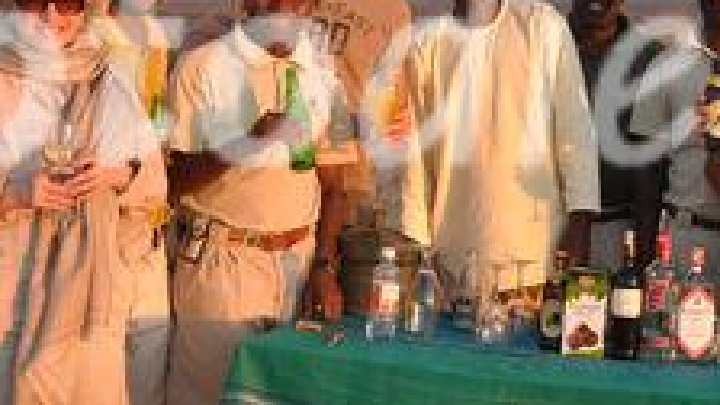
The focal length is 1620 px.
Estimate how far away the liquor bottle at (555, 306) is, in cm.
464.8
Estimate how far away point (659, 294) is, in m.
4.570
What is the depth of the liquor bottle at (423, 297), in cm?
488.3
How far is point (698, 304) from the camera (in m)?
4.496
